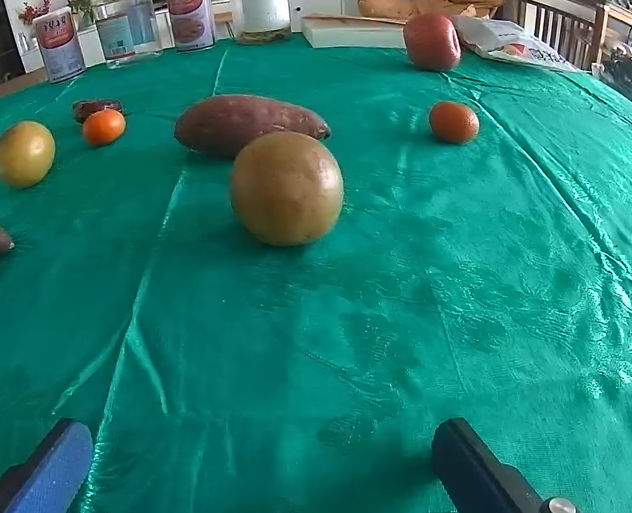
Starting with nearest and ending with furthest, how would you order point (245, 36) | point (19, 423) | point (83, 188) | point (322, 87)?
point (19, 423)
point (83, 188)
point (322, 87)
point (245, 36)

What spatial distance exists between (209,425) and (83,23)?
3201mm

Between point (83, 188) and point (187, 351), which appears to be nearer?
point (187, 351)

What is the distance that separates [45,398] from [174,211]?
0.379ft

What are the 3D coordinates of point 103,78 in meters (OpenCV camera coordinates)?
(-0.277, -0.254, 0.459)

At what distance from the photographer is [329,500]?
0.098 metres

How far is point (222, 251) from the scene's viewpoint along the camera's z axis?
0.177 meters

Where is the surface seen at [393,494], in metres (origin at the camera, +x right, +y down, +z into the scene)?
(0.024, 0.066, 0.099)

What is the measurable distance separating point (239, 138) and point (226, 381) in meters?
0.148

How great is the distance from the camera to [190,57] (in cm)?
48.1

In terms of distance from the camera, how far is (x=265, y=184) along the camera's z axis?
15.6cm

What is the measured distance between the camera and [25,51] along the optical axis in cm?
217.9

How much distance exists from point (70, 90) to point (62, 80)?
0.092 m

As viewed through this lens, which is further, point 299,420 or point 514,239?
point 514,239

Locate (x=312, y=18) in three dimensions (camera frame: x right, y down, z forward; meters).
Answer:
(0.006, -0.355, 0.527)

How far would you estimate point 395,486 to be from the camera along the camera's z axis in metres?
0.101

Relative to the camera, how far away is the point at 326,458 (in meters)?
0.108

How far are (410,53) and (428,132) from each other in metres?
0.180

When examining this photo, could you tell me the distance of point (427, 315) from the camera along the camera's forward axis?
149 millimetres

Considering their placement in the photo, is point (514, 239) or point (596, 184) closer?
point (514, 239)

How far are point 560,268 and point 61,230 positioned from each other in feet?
0.860

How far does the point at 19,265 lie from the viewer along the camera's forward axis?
0.572 feet

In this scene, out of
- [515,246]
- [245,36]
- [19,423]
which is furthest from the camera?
[245,36]
